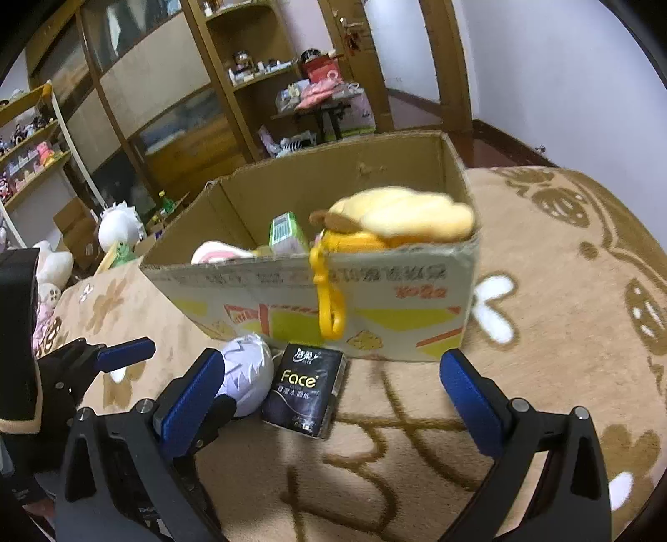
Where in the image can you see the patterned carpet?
[563, 292]

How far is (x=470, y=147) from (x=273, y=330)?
1835 mm

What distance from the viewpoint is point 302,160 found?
8.91 inches

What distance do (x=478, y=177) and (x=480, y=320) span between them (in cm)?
23.3

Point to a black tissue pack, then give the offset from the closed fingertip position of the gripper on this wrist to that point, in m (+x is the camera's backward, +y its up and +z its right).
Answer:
(307, 388), offset (-0.032, -0.038, -0.019)

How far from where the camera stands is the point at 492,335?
16.3 centimetres

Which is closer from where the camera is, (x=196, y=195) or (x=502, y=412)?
(x=502, y=412)

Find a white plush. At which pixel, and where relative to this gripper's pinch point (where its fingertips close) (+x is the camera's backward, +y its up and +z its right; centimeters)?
(119,227), offset (-66.4, 24.2, -90.1)

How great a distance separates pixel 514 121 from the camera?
1.096m

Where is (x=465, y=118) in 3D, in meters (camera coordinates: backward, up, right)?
(-1.527, 1.231, 1.030)

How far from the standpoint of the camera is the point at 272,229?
0.237 metres

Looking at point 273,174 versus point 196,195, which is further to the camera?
point 196,195

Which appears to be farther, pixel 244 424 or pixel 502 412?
pixel 244 424

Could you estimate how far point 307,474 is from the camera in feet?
0.448

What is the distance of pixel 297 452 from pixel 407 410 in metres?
0.082

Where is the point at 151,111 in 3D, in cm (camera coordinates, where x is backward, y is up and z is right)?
(-88.9, 87.1, -95.8)

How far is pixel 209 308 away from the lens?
7.29 inches

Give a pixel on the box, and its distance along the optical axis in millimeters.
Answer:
(292, 288), 133 millimeters

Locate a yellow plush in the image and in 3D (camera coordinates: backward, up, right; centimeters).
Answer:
(400, 217), at (-10.4, 2.5, 2.8)

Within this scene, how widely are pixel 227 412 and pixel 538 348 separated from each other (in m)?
0.213

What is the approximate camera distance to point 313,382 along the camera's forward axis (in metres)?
0.164

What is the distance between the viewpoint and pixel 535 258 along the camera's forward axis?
0.616 feet
